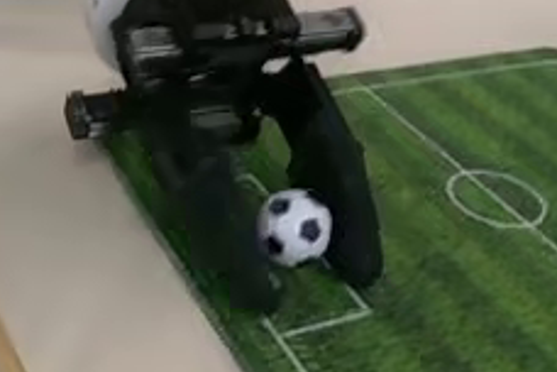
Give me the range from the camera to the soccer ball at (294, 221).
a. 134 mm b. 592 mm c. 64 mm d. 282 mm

d

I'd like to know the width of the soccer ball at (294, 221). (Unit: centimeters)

2.2 cm

